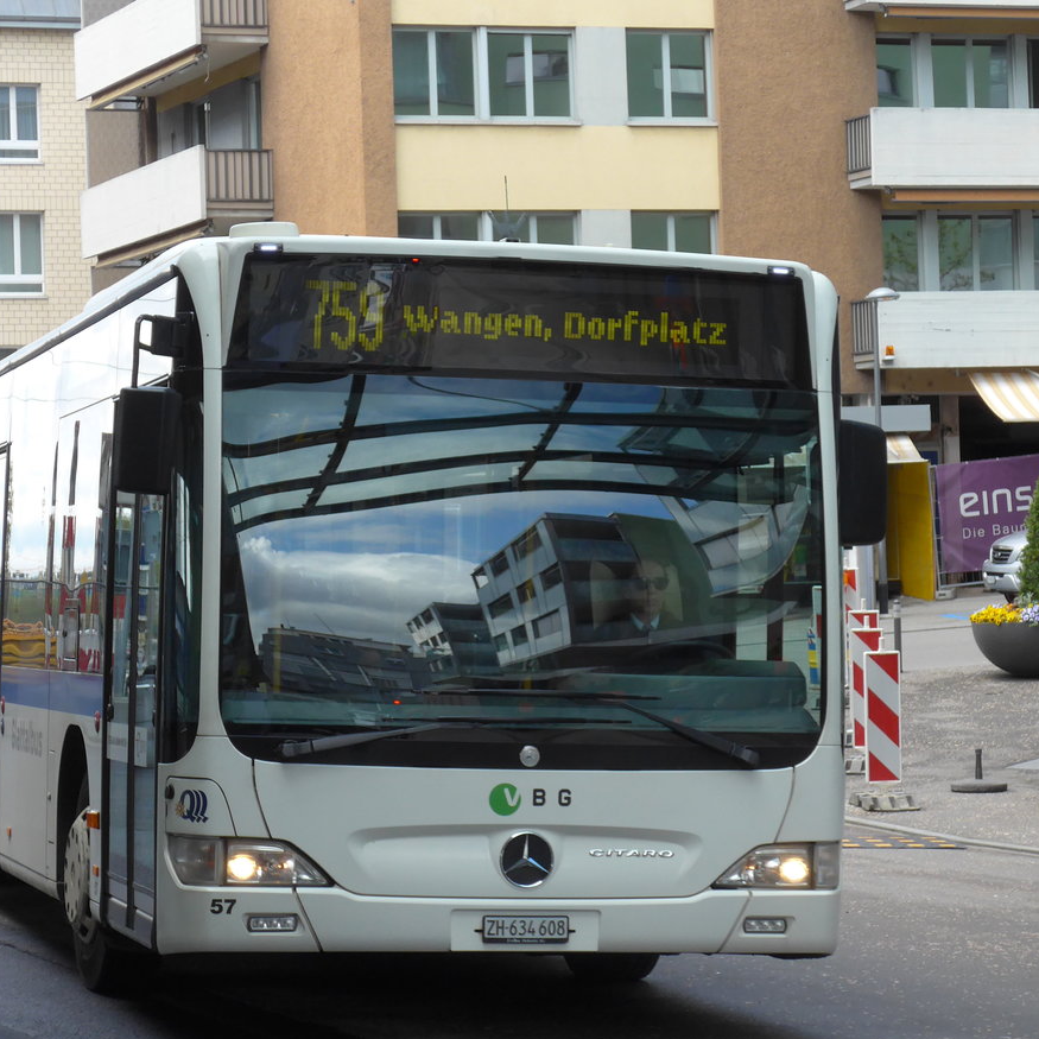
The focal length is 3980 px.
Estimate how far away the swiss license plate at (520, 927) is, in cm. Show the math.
Opposite edges: (481, 929), (570, 929)
Physical span ≈ 31.6 cm
Span in pixels = 570 − 481 = 89 px
Depth = focal length × physical span / span in pixels = 3980 × 31.6 / 89 = 1413.1 cm
